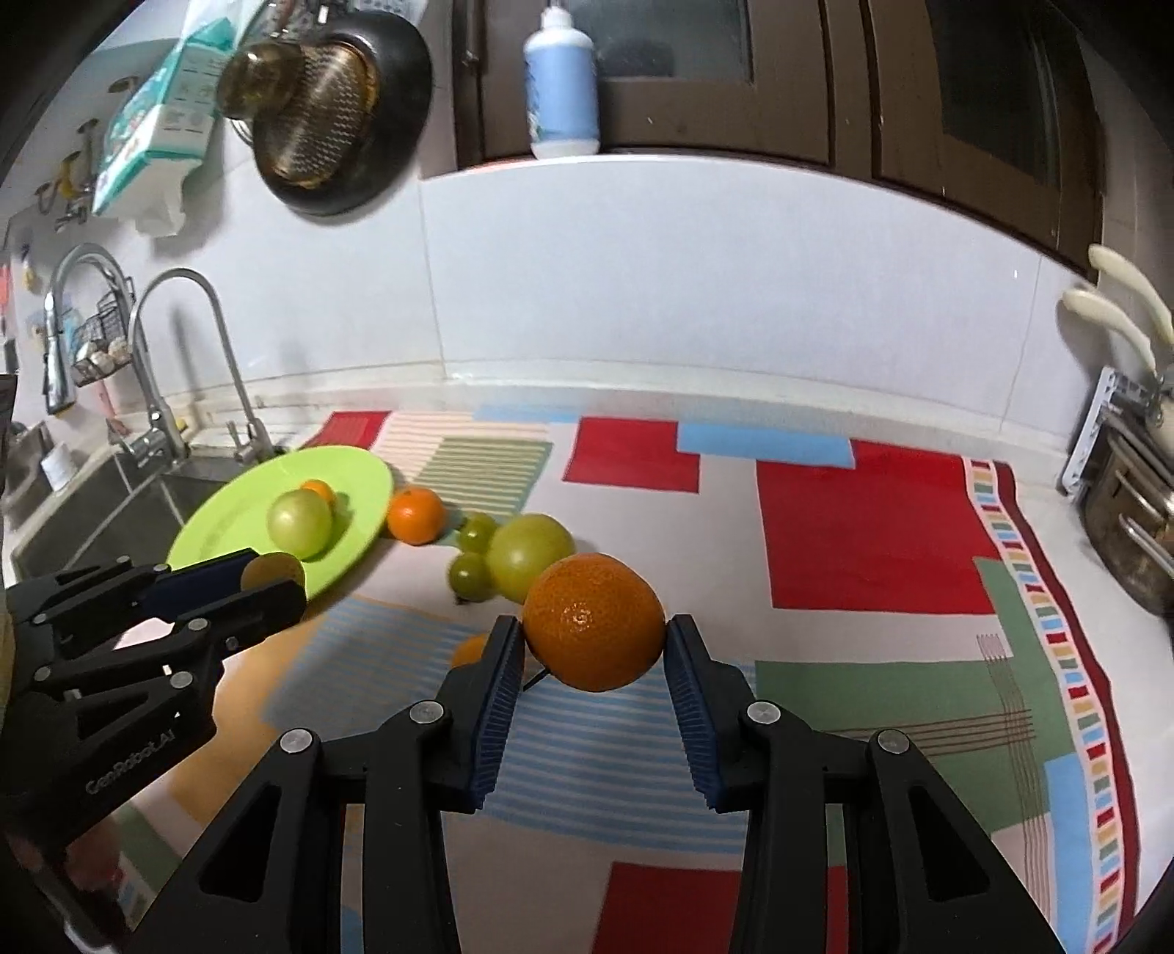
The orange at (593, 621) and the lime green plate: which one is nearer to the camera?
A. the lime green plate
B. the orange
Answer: B. the orange
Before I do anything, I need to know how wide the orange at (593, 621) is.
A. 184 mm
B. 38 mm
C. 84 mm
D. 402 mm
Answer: B. 38 mm
